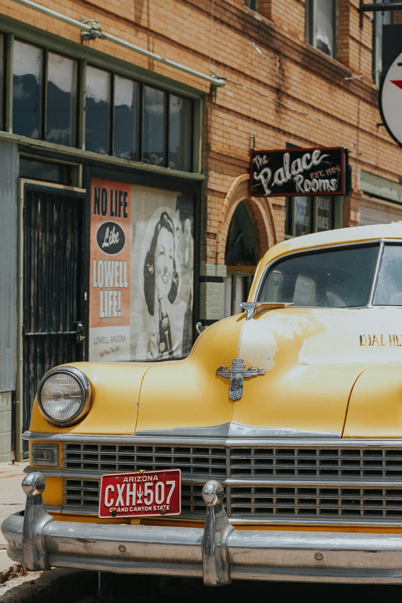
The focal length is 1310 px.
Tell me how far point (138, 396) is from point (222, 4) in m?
12.3

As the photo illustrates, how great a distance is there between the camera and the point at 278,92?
20.6 meters

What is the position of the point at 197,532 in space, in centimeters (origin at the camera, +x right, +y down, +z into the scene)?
(-2, 97, 552)

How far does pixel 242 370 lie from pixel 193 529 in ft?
3.25

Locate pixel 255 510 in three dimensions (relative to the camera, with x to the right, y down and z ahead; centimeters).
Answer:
(24, 93, 581)

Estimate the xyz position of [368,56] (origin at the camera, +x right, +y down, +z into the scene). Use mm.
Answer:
(3371, -4937, 26444)

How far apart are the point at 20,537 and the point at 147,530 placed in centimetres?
66

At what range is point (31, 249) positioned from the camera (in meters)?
13.1

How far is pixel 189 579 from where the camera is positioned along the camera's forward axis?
7724 millimetres

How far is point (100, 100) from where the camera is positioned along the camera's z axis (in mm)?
14742

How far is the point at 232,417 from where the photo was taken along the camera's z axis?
602 cm

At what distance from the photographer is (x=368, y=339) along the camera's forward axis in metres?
6.81

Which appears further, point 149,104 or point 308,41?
point 308,41

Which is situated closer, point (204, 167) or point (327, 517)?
point (327, 517)

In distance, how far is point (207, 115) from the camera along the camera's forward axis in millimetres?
17605

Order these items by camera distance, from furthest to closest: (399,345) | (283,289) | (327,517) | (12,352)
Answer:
1. (12,352)
2. (283,289)
3. (399,345)
4. (327,517)

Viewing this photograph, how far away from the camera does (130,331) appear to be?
15.6 metres

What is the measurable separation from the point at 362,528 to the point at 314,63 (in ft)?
58.3

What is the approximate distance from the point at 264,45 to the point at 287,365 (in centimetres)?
1412

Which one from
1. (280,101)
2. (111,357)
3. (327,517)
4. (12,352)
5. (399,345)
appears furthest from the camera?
(280,101)

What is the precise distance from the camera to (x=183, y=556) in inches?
216

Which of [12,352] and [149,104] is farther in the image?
[149,104]

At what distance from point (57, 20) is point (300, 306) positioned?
662 cm
